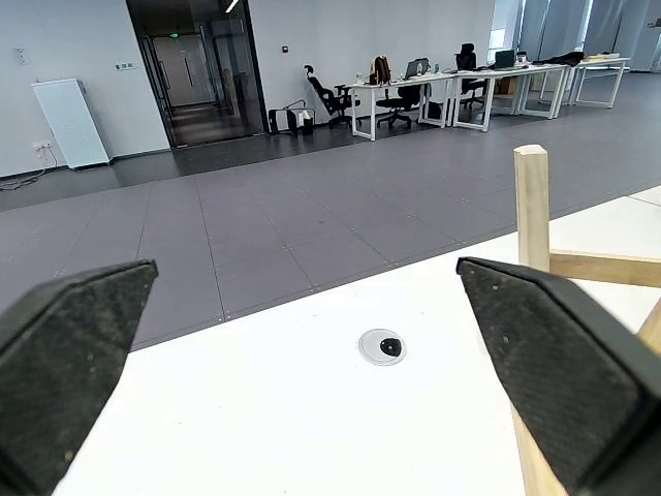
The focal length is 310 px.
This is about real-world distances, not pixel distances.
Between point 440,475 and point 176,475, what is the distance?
9.65 inches

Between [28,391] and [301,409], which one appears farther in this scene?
[301,409]

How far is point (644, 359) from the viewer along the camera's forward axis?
48 millimetres

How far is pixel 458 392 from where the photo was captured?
351 mm

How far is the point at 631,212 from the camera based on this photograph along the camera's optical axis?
2.249ft

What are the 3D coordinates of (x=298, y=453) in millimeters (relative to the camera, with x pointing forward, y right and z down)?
(307, -28, 189)

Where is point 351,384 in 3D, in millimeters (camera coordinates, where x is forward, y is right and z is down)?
(371, 29, 148)

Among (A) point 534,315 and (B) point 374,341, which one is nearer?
(A) point 534,315

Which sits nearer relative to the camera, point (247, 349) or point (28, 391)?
point (28, 391)

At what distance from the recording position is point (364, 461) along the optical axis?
11.61 inches

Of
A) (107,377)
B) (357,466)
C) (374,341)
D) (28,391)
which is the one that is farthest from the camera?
(374,341)

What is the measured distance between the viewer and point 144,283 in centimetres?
9.2

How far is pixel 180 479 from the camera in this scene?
0.962 ft

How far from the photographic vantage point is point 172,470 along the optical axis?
0.989 ft

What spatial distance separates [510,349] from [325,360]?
352 millimetres

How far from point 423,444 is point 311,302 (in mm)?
265

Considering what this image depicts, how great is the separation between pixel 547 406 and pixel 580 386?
0.037ft

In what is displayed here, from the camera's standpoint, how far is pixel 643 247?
22.12 inches

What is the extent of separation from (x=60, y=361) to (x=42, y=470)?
0.062 feet

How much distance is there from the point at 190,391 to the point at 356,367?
205 millimetres

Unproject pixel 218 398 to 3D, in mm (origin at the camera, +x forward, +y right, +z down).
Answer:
(370, -129, 163)

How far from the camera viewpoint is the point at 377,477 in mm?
282

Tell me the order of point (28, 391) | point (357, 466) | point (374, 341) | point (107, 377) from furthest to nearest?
1. point (374, 341)
2. point (357, 466)
3. point (107, 377)
4. point (28, 391)
